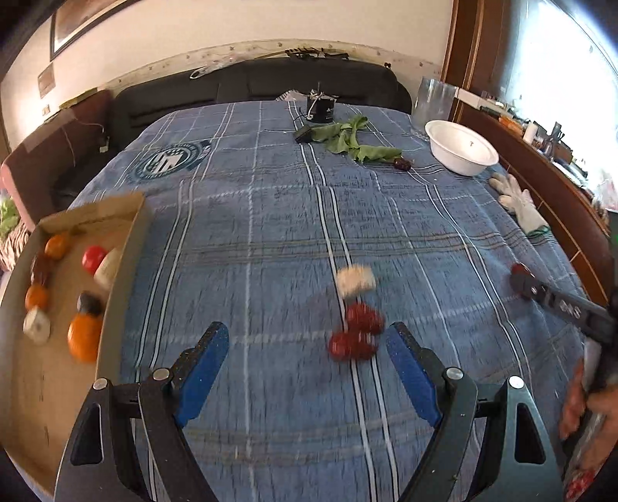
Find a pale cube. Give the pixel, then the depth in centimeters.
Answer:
(355, 281), 16.5 centimeters

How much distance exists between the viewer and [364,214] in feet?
0.798

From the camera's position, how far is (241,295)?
0.178 metres

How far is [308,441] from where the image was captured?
0.370 feet

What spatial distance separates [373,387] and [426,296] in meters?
0.092

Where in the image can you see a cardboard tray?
(124,247)

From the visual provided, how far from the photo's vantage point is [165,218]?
0.753 ft

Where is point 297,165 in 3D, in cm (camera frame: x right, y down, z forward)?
(-1.4, -12.6, 30.2)

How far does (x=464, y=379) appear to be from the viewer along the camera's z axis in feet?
0.203

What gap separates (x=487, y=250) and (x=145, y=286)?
1.192 ft

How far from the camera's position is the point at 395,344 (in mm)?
98

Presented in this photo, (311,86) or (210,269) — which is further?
(311,86)

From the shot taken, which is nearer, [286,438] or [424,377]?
[424,377]

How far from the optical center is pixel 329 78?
985 millimetres

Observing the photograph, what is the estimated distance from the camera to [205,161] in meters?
0.312

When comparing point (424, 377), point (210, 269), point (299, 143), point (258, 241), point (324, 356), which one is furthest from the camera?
point (299, 143)

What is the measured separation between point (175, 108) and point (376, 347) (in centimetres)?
148.1

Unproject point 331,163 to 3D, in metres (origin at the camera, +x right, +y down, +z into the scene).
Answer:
(0.033, -0.135, 0.312)

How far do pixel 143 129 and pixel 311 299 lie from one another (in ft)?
5.018
